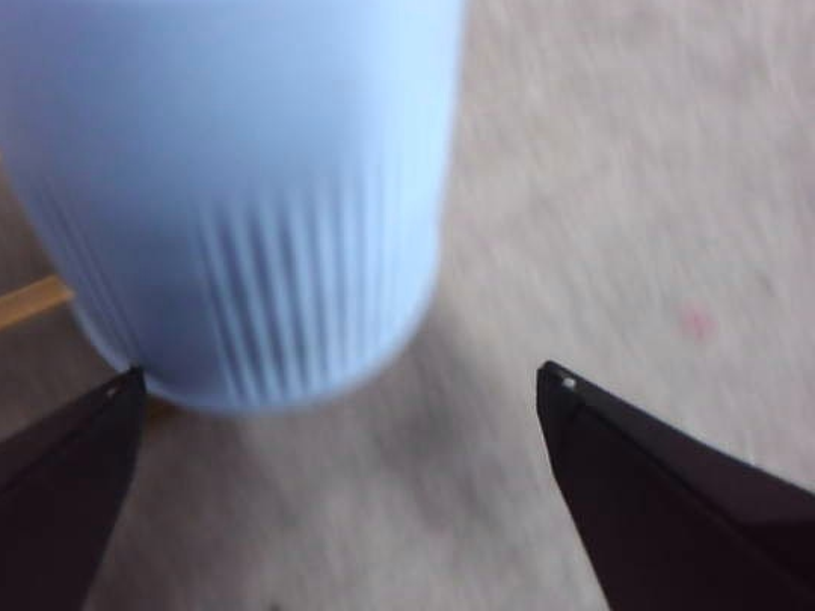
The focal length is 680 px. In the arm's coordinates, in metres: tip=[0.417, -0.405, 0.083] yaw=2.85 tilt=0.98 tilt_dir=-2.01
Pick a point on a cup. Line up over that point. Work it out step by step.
Cup: pixel (228, 144)
Where the gripper would land: (293, 484)
Gap right in the image ~ -0.027 m
Gap up in the image ~ 0.012 m
Image right, in the arm's axes = (cos(yaw), sin(yaw)) = (cos(2.85), sin(2.85)) = (-0.958, 0.287)
Image up, in the arm's axes = (-sin(yaw), cos(yaw)) = (-0.287, -0.958)
Move = gap right * image right + gap up * image up = -0.027 * (-0.958, 0.287) + 0.012 * (-0.287, -0.958) = (0.022, -0.019) m
Target = tip + move = (0.417, -0.405) + (0.022, -0.019) = (0.439, -0.424) m
Distance to move = sqrt(0.022**2 + (-0.019)**2) = 0.029 m
Lined up already (within 0.02 m)? 0.029 >= 0.02, so no
